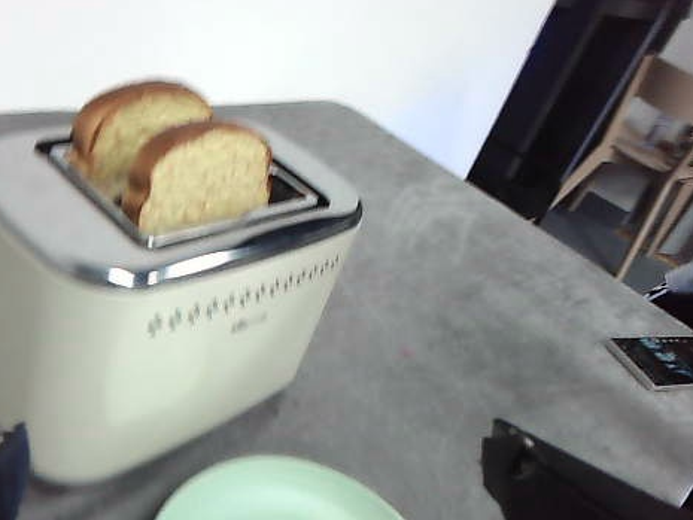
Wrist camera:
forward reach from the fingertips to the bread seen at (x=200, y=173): 11.0 in
